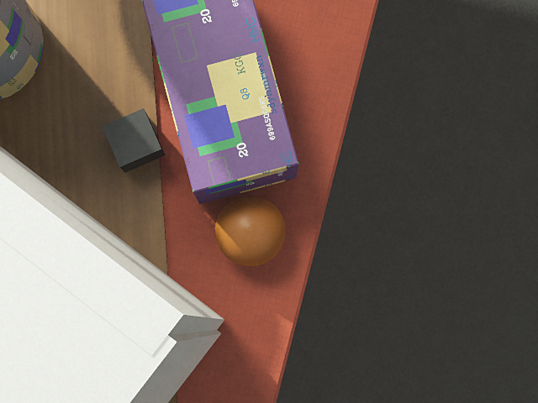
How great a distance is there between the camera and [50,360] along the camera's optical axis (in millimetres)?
376

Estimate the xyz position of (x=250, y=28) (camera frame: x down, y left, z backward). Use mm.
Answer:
(-99, 10, -703)

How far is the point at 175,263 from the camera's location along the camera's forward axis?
0.759m

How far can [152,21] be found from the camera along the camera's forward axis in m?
0.703

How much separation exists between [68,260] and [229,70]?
0.338 meters

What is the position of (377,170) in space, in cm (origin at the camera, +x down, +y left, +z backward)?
(-4.1, -14.6, -165.0)

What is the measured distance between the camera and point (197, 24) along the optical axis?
703 mm

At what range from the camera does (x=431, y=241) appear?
1.641 m

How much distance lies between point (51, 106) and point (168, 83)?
0.103 metres

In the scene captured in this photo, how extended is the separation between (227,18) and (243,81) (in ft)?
0.123

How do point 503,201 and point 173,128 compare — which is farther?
point 503,201

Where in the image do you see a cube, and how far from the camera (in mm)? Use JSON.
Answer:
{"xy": [133, 140], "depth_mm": 736}

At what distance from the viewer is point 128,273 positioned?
0.378 meters

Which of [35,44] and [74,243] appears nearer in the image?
[74,243]

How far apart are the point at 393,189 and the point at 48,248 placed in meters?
1.291

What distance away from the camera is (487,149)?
165.3cm

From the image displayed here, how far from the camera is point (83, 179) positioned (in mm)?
761

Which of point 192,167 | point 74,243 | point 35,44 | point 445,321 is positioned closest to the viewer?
point 74,243
